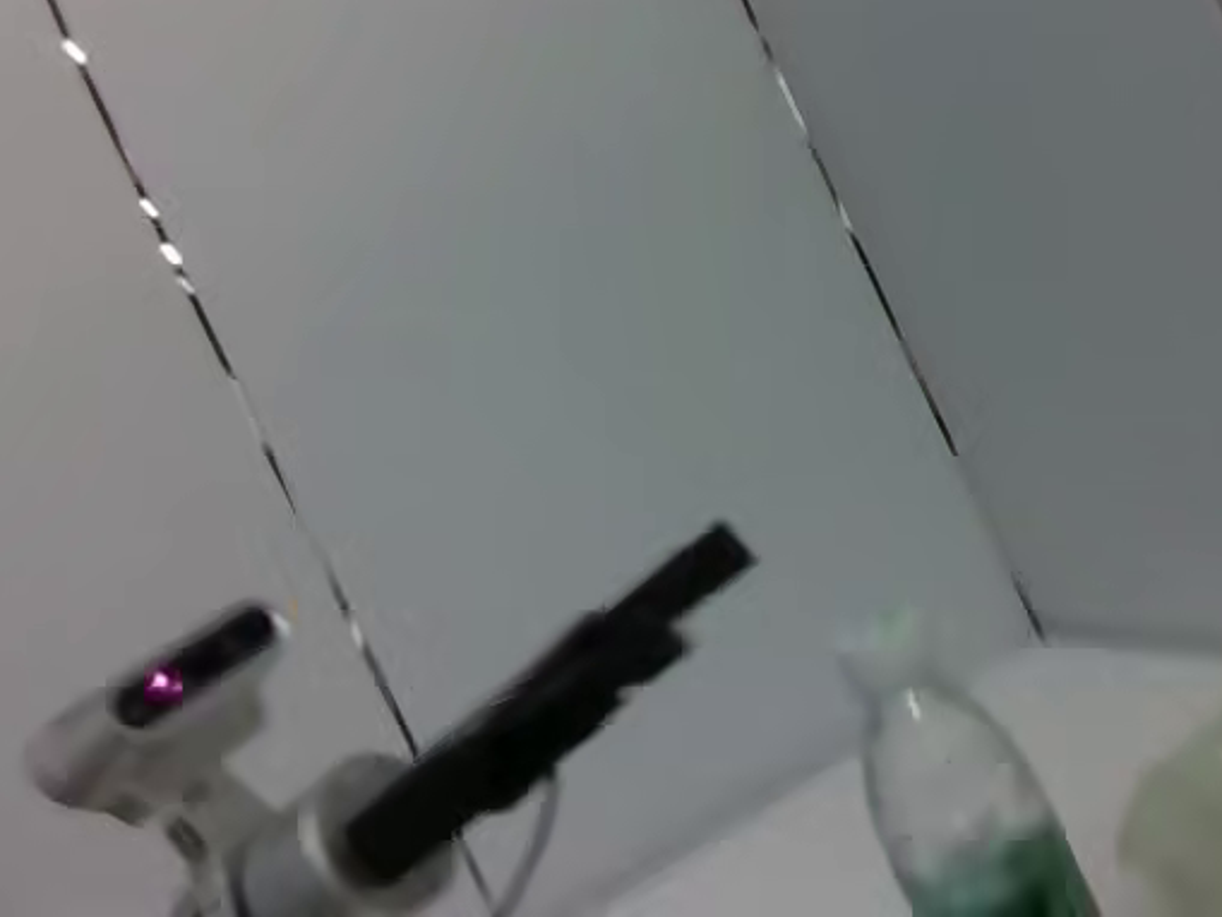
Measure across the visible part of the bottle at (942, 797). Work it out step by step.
Real size ≈ 5.6 cm
Opposite edges: (875, 827), (1027, 761)
Size in the image = √((1027 − 875)² + (827 − 761)²) = 166 px
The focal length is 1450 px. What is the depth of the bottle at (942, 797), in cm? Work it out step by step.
Depth = focal length × real size ÷ size in the image = 1450 × 5.6 ÷ 166 = 48.9 cm
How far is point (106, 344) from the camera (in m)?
0.820
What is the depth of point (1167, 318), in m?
0.746
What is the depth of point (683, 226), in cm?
95.4
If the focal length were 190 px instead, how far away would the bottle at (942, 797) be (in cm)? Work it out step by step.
Depth = focal length × real size ÷ size in the image = 190 × 5.6 ÷ 166 = 6.4 cm
